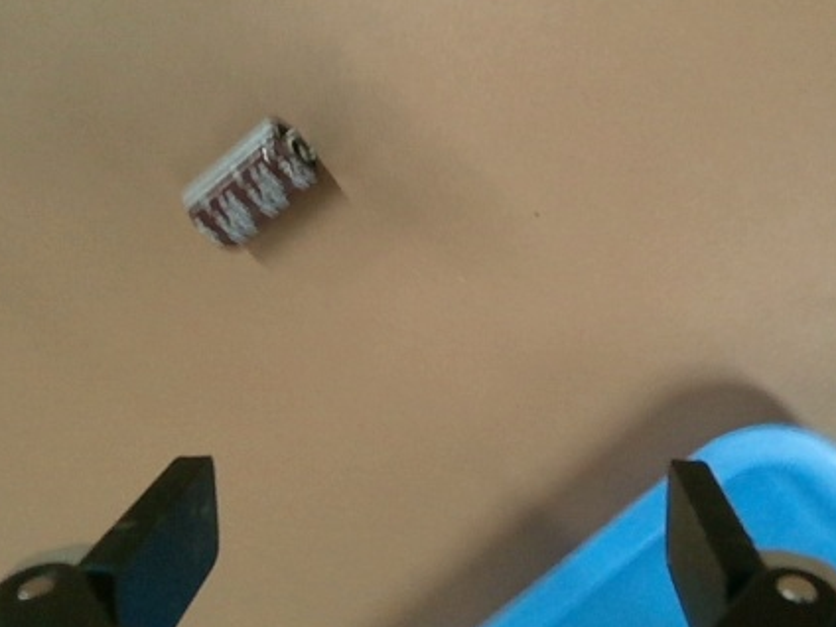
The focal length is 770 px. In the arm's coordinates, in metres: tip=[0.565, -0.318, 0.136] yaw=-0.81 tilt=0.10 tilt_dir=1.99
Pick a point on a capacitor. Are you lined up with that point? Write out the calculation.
Capacitor: pixel (257, 182)
Where the gripper would land: (497, 347)
Error right in the picture ≈ -0.084 m
Error up in the picture ≈ 0.068 m
Picture right, in the arm's axes = (cos(yaw), sin(yaw)) = (cos(-0.81), sin(-0.81)) = (0.689, -0.724)
Picture up, in the arm's axes = (-sin(yaw), cos(yaw)) = (0.724, 0.689)
Move = error right * picture right + error up * picture up = -0.084 * (0.689, -0.724) + 0.068 * (0.724, 0.689) = (-0.009, 0.108) m
Target = tip + move = (0.565, -0.318) + (-0.009, 0.108) = (0.556, -0.210) m
Distance to move = sqrt((-0.009)^2 + 0.108^2) = 0.108 m
Lined up (within 0.02 m)? 0.108 >= 0.02, so no
